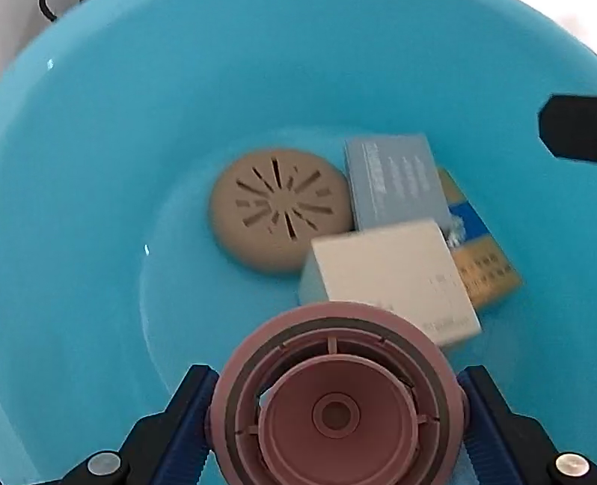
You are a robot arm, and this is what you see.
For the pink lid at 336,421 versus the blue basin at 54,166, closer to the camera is the pink lid.
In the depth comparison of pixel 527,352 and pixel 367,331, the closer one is pixel 367,331.
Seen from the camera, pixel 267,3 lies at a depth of 21.4 cm.
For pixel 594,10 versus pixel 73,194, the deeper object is pixel 594,10.
